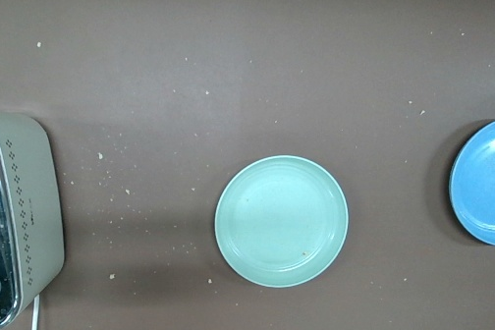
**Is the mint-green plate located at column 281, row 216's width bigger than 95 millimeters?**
yes

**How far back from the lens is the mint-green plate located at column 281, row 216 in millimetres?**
About 577 millimeters from the camera.

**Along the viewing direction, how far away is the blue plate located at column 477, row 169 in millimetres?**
I'd estimate 574 millimeters.

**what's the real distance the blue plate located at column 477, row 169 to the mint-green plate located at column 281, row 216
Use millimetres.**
Straight line: 308 millimeters.

